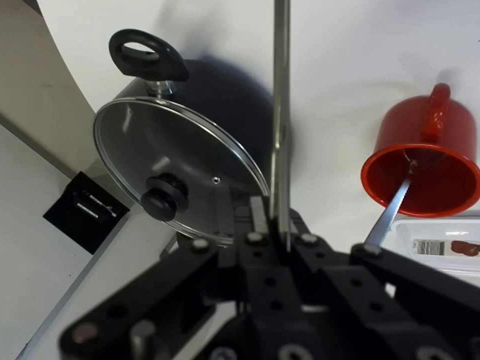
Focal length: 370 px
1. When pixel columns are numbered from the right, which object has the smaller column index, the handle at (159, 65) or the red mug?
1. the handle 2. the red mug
2.
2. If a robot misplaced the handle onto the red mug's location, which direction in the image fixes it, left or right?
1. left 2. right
1.
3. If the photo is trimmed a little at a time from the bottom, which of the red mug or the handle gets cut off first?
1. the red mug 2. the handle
1.
